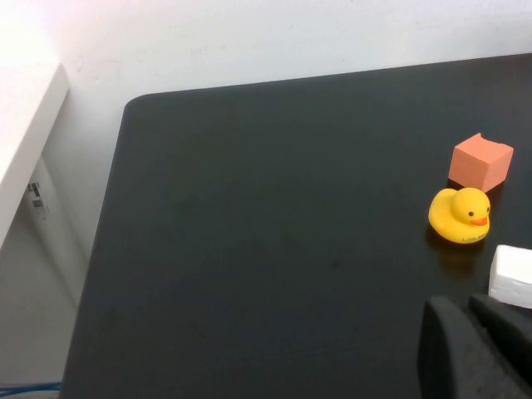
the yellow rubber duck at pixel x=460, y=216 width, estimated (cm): 4.9
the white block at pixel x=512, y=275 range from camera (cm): 36.9
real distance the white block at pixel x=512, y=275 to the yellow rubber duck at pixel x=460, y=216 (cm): 6.7
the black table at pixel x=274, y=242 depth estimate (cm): 44.4
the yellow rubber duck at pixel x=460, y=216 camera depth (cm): 41.7
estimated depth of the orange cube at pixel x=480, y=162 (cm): 46.1
